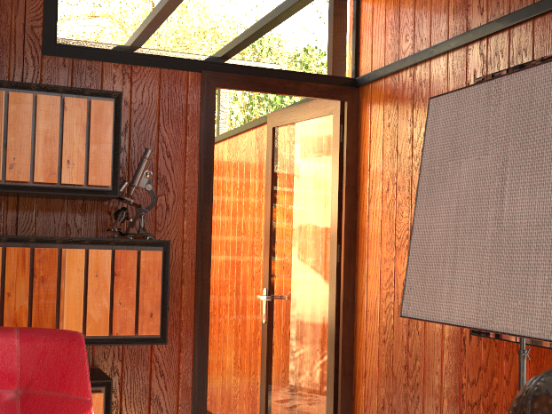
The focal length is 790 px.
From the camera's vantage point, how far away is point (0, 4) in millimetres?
3045

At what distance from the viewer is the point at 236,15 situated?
343cm

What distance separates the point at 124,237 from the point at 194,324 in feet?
1.82

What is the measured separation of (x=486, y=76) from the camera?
262 cm

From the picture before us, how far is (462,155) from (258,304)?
3848 millimetres

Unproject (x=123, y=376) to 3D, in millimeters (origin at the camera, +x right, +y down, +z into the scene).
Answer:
(-614, 682, 3156)

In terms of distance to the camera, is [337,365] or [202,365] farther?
[337,365]

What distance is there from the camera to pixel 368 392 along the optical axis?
3392 millimetres

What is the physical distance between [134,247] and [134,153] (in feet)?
1.59

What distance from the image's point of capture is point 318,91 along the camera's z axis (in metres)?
3.53

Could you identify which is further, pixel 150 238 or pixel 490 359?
pixel 150 238

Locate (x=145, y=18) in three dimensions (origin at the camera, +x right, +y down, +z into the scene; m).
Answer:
(-0.54, -0.78, 3.28)

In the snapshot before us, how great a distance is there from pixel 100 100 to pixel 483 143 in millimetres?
2187

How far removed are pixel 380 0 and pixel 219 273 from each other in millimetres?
2527

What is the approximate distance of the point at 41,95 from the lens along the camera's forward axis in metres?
2.78

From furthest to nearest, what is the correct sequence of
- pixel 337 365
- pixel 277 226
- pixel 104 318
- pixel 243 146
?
pixel 243 146, pixel 277 226, pixel 337 365, pixel 104 318

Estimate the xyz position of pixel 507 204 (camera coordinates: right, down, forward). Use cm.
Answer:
(24, 0, 82)

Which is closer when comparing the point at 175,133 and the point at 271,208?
the point at 175,133

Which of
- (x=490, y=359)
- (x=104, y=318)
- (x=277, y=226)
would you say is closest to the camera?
(x=490, y=359)

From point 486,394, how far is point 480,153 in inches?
77.0

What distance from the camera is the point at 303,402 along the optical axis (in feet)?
12.4

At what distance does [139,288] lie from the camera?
288 cm

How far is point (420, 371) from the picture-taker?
3.02 metres
